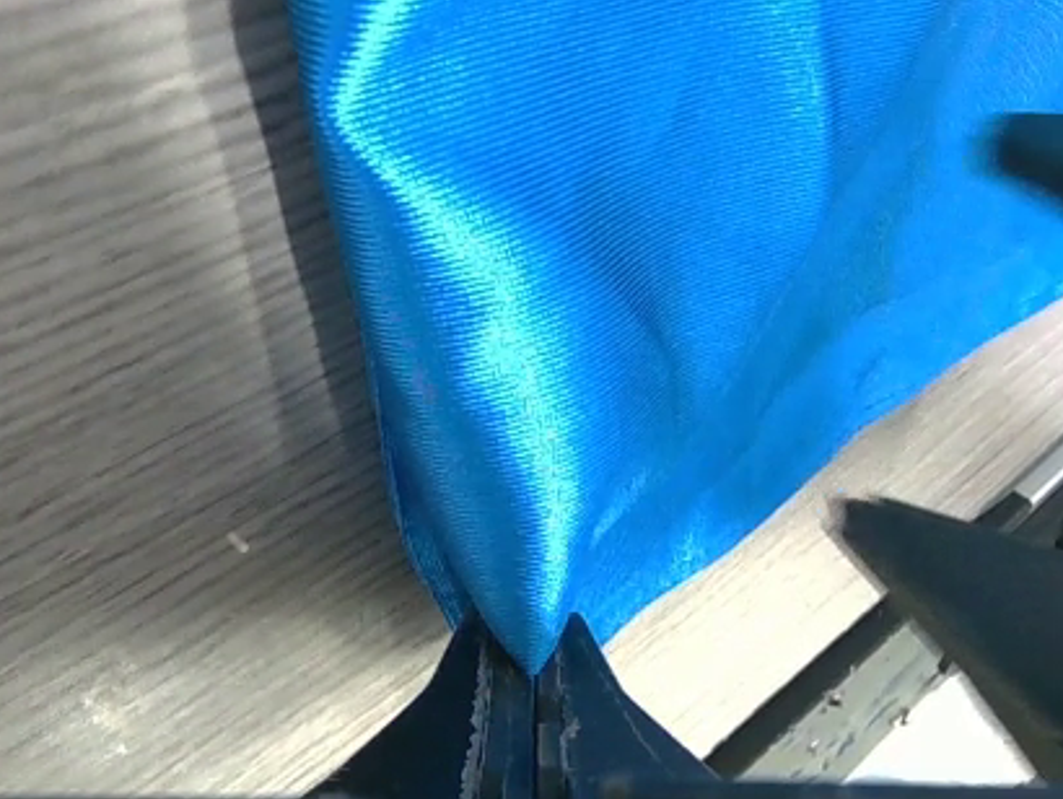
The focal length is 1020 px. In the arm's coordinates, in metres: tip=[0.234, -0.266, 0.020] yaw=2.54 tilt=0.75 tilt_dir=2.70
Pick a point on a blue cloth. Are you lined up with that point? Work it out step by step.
Blue cloth: pixel (646, 118)
Where the gripper would land if it went straight down: (484, 581)
Gap right in the image ≈ 0.027 m
Gap up in the image ≈ 0.065 m
Image right, in the arm's axes = (cos(yaw), sin(yaw)) = (cos(2.54), sin(2.54)) = (-0.824, 0.566)
Image up, in the arm's axes = (-sin(yaw), cos(yaw)) = (-0.566, -0.824)
Move = gap right × image right + gap up × image up = 0.027 × (-0.824, 0.566) + 0.065 × (-0.566, -0.824) = (-0.059, -0.038) m
New position = tip + move = (0.234, -0.266) + (-0.059, -0.038) = (0.175, -0.304) m
Length of the move = √((-0.059)² + (-0.038)²) = 0.070 m
Lined up (within 0.02 m)? 0.070 ≥ 0.02, so no
